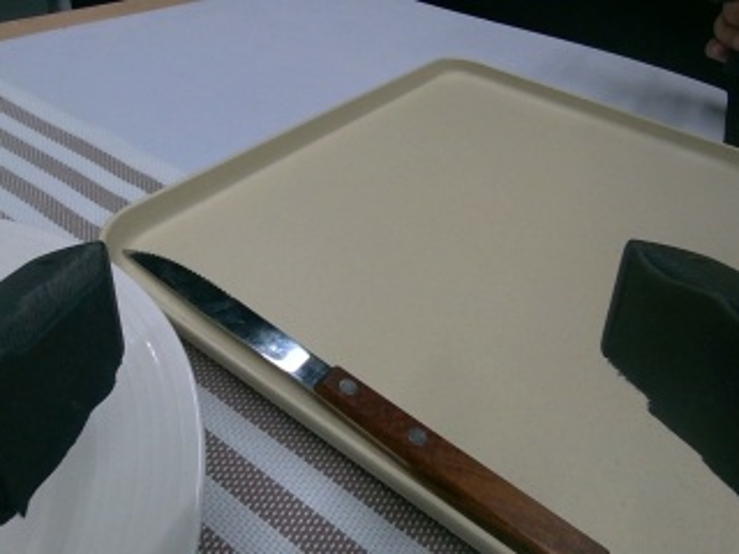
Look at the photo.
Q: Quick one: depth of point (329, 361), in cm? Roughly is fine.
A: 19 cm.
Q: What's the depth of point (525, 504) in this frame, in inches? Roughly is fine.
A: 6 in.
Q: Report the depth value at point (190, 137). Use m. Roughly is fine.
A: 0.30 m.
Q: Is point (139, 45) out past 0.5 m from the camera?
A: No.
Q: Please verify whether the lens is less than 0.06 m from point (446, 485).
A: No.
